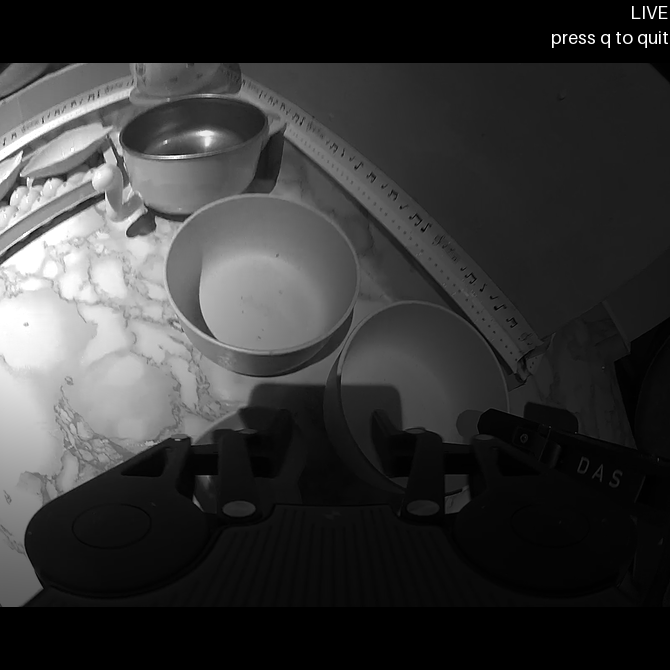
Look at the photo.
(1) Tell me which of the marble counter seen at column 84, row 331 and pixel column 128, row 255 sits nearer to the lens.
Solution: marble counter seen at column 84, row 331
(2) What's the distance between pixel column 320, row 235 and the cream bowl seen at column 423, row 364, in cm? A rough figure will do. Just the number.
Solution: 11
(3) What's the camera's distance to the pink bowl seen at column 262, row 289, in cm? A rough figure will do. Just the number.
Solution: 22
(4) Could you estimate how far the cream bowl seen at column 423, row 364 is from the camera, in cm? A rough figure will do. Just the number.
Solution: 21
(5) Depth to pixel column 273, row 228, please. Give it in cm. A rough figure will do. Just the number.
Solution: 21
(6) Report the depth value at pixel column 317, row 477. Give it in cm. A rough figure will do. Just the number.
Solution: 18
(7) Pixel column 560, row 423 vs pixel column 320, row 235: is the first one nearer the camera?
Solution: No.
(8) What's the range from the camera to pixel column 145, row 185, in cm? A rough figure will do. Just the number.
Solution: 18
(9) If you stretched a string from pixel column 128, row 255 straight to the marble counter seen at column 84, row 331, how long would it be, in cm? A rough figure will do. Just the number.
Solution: 7
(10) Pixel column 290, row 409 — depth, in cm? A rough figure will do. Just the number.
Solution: 19
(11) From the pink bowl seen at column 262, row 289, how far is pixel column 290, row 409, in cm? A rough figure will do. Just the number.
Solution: 9
